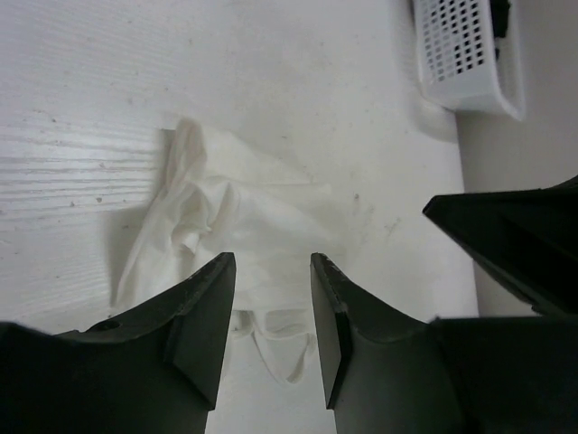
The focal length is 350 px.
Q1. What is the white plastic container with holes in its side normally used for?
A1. It is normally used for holding or carrying things.

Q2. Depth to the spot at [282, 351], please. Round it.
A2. 28 centimetres

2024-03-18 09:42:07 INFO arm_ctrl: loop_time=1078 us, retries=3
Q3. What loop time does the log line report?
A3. The log line reports a loop time of 1078 us.

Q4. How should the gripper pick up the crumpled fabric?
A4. Pinch a raised fold between the fingers and lift it slowly.

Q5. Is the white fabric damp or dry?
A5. Can't tell from the photo.

